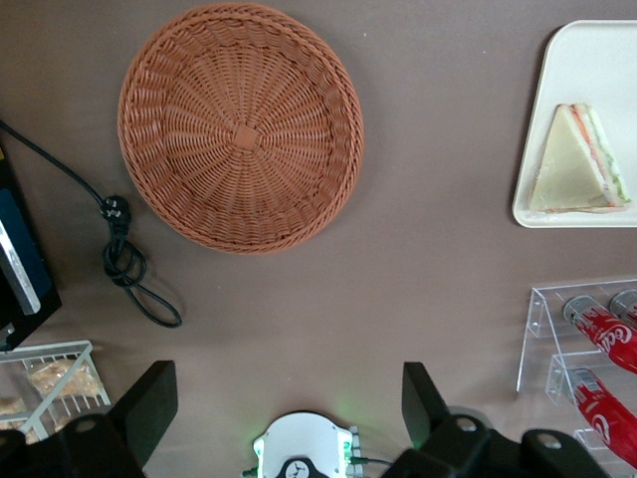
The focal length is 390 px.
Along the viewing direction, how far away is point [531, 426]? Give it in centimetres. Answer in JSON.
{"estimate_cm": 74.3}
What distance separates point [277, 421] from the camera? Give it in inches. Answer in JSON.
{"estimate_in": 27.6}
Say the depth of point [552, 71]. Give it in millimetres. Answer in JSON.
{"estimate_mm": 484}
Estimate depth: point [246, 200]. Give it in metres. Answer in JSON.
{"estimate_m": 0.536}
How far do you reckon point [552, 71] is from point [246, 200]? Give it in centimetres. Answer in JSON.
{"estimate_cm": 43.0}
